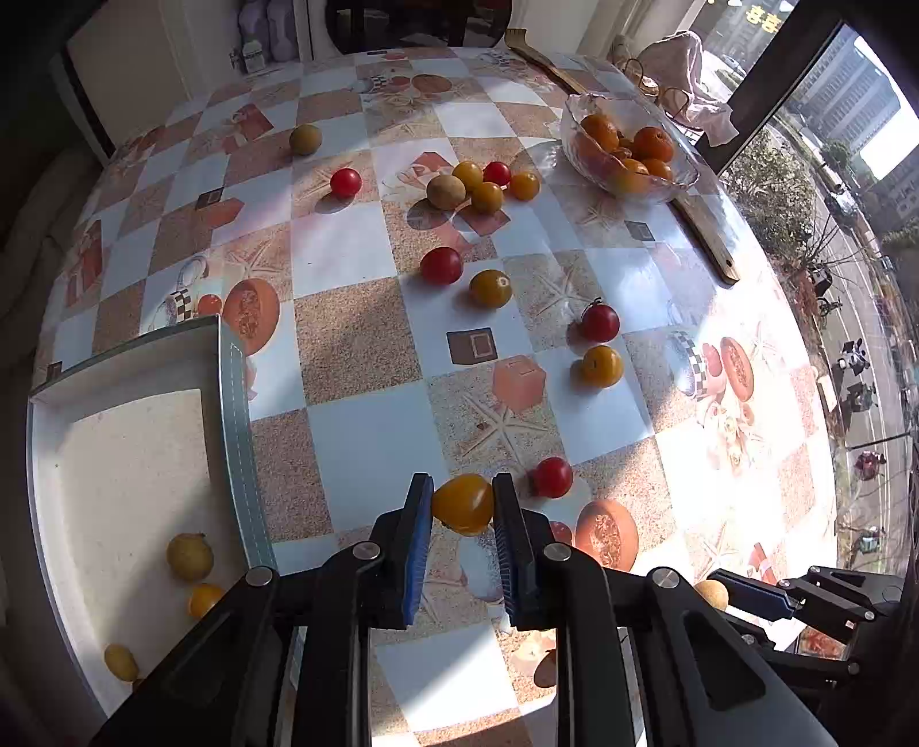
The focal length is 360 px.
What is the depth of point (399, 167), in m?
0.22
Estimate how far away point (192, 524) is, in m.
0.14
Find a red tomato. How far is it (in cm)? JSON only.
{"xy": [441, 265], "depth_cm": 18.7}
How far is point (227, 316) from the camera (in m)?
0.18
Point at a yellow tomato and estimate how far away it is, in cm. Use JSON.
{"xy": [464, 501], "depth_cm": 11.4}
